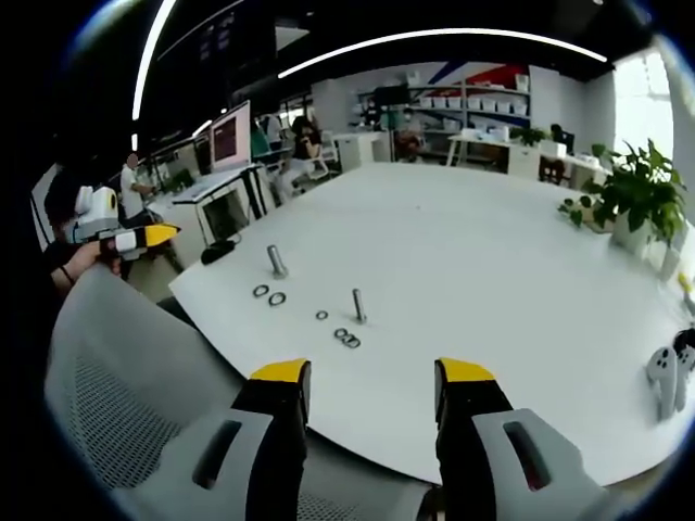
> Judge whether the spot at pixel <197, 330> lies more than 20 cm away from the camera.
yes
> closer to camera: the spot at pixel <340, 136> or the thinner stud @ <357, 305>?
the thinner stud @ <357, 305>
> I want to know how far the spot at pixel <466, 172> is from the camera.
96.7 cm
